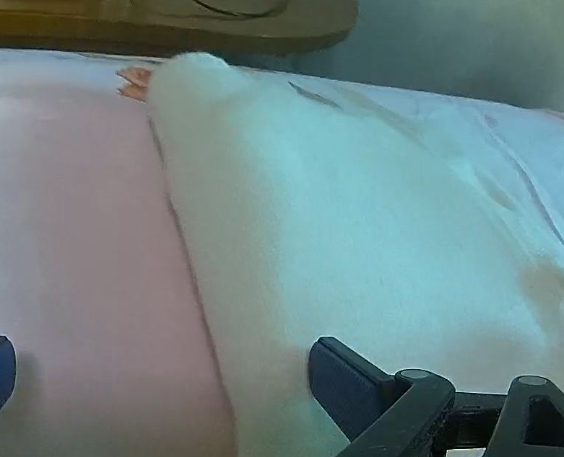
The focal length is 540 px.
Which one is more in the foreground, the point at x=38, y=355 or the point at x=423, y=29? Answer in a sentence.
The point at x=38, y=355 sits closer.

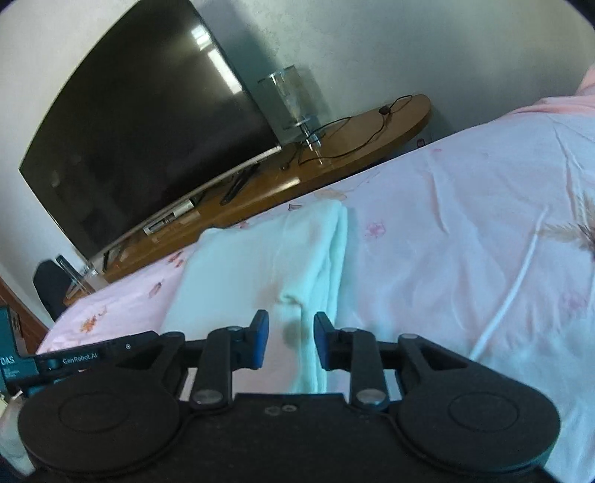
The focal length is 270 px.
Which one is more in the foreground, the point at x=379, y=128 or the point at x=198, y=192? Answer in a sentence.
The point at x=379, y=128 sits closer.

